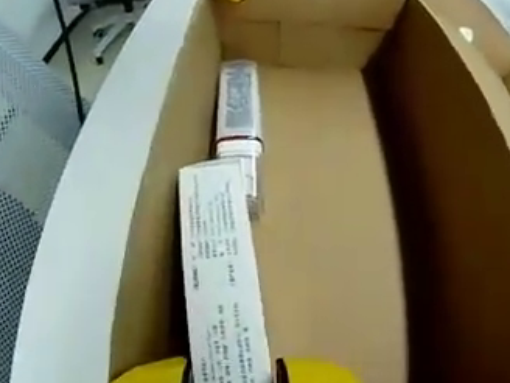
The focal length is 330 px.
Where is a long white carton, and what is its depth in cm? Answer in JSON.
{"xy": [230, 361], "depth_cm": 10.2}
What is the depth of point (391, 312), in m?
0.162
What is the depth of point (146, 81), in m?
0.268
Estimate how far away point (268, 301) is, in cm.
17.2
